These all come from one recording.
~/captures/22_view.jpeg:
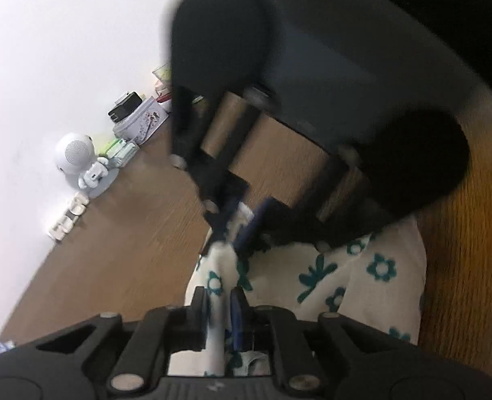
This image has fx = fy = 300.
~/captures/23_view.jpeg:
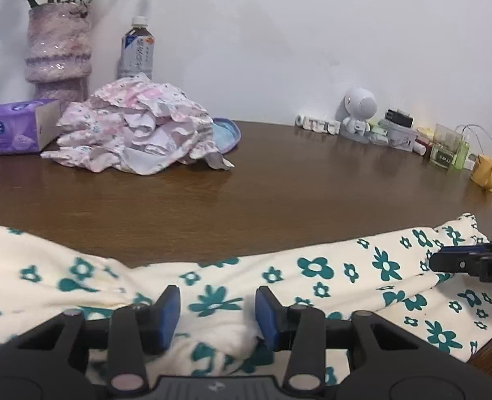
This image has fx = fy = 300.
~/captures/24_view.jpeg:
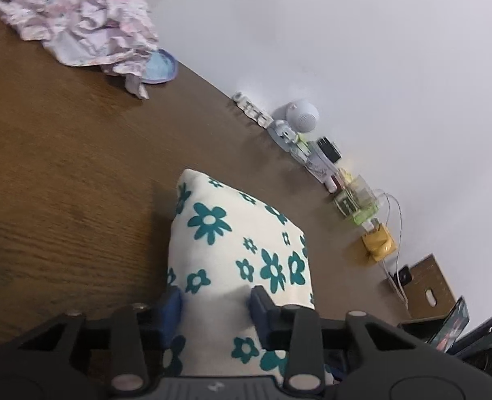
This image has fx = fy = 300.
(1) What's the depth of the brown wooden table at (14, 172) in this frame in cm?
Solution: Close to 14.8 cm.
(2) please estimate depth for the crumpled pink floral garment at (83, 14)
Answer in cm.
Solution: Estimated at 28.1 cm.
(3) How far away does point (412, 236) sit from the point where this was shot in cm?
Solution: Looks like 130.1 cm.
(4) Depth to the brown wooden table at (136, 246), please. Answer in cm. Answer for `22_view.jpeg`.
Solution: 31.2 cm or so.
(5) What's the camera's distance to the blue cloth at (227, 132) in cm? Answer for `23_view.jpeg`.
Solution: It's 50.6 cm away.
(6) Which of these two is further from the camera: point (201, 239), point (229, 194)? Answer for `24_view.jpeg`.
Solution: Point (229, 194) is the more distant one.
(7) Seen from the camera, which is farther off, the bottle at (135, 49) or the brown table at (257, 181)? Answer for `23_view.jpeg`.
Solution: The bottle is more distant.
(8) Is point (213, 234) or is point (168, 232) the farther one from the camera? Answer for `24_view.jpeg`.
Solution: I think point (168, 232).
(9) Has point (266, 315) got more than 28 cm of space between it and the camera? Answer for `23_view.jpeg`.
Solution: No
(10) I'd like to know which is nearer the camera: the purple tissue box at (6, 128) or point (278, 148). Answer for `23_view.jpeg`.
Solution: The purple tissue box at (6, 128) is the nearer one.
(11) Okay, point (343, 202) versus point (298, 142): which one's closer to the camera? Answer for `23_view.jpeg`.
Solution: Point (343, 202), I think.
